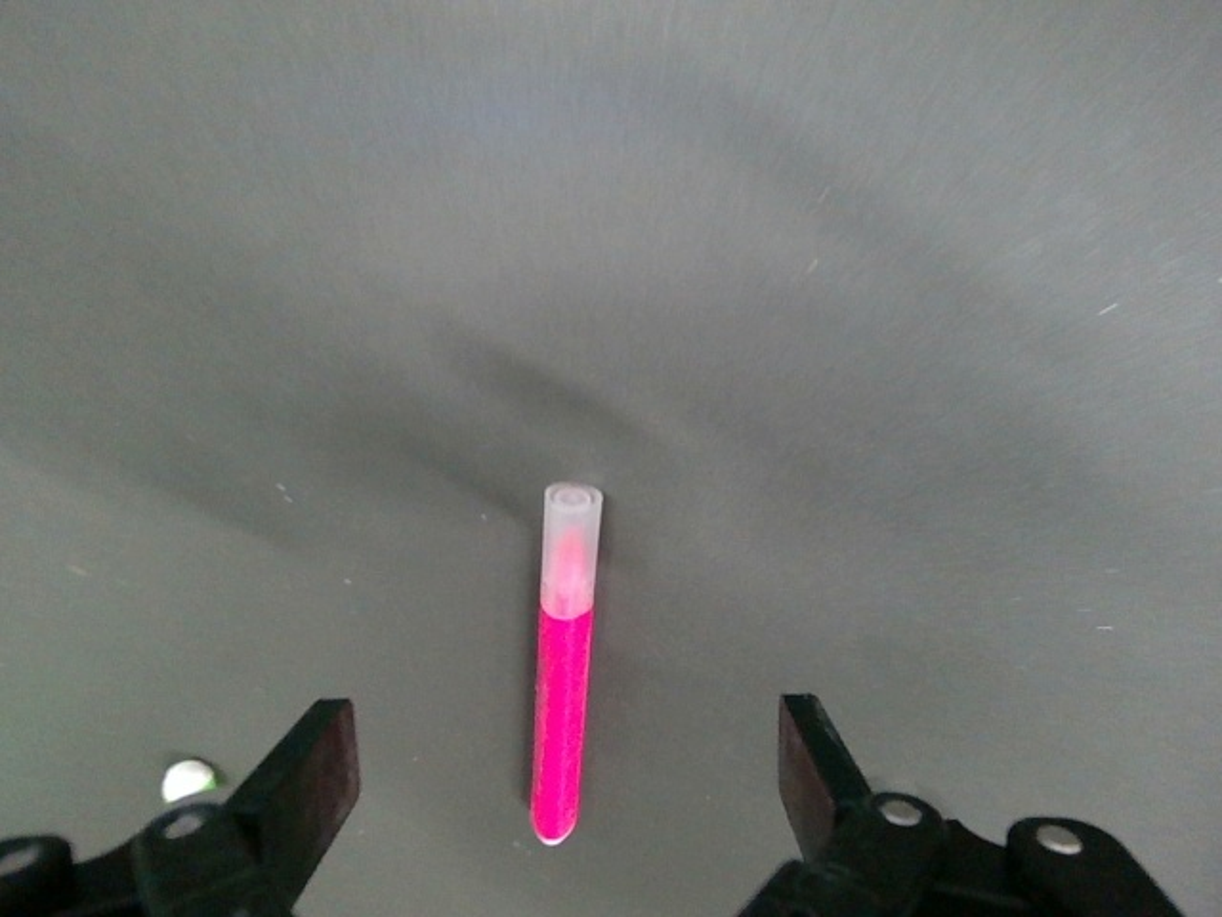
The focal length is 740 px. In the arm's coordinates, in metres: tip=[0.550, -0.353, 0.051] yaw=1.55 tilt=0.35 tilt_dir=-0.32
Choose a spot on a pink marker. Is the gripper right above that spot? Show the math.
Pink marker: pixel (566, 688)
Spot straight below the gripper: (603, 593)
Offset right in the picture ≈ -0.010 m
Offset up in the picture ≈ -0.028 m
Picture right, in the arm's axes = (cos(yaw), sin(yaw)) = (cos(1.55), sin(1.55)) = (0.021, 1.000)
Picture up, in the arm's axes = (-sin(yaw), cos(yaw)) = (-1.000, 0.021)
Move = offset right × picture right + offset up × picture up = -0.010 × (0.021, 1.000) + (-0.028) × (-1.000, 0.021) = (0.028, -0.011) m
Target = tip + move = (0.550, -0.353) + (0.028, -0.011) = (0.578, -0.364) m
Distance to move = √(0.028² + (-0.011)²) = 0.030 m
Lined up (within 0.02 m)? 0.030 ≥ 0.02, so no
